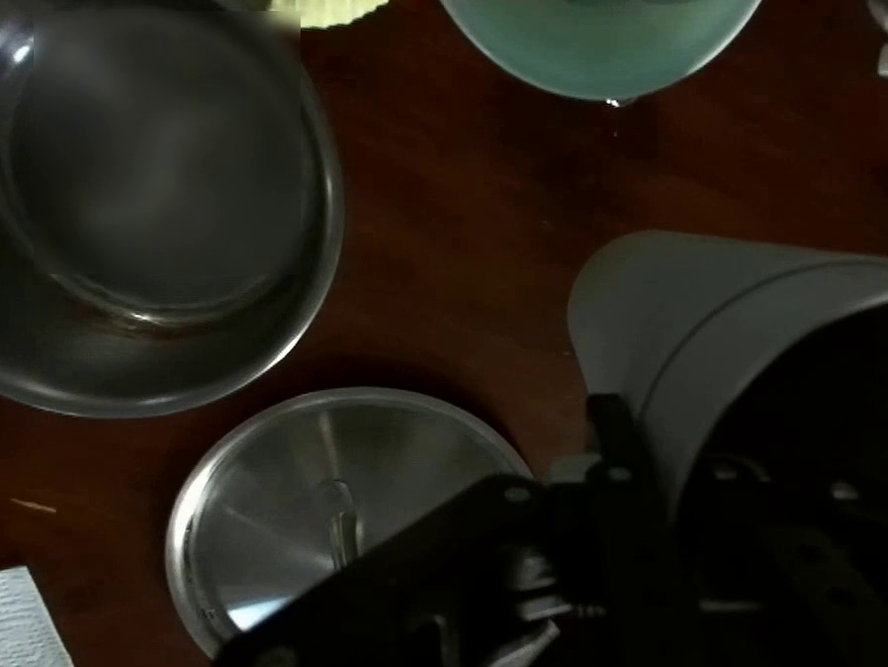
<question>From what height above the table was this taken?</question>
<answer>332 mm</answer>
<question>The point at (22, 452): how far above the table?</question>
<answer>0 mm</answer>
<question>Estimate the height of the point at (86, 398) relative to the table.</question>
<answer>75 mm</answer>
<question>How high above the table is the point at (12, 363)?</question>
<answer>70 mm</answer>
